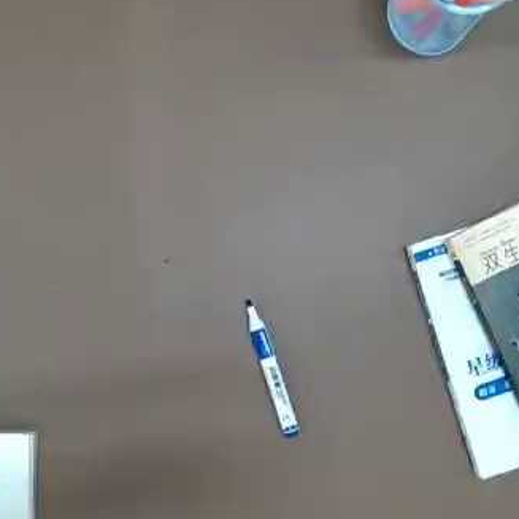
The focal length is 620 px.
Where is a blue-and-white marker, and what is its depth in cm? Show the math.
Position in the image: (257, 330)
Edge pixels: (248, 300), (292, 436)
Size in pixels = sqrt((292 - 248)^2 + (436 - 300)^2) = 143 px
Real size: about 13.6 cm
Depth = focal length * real size / size in pixels = 620 * 13.6 / 143 = 59.0 cm
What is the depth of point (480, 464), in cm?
59.6
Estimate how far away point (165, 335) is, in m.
0.591
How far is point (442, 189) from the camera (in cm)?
59.5
